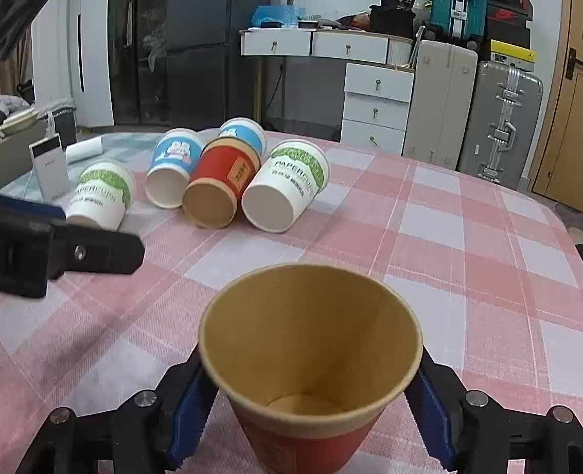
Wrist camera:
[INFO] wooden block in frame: N.
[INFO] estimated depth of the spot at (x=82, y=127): 270.3 centimeters.
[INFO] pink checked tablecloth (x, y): (x=475, y=263)
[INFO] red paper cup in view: Y.
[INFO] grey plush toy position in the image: Not found.
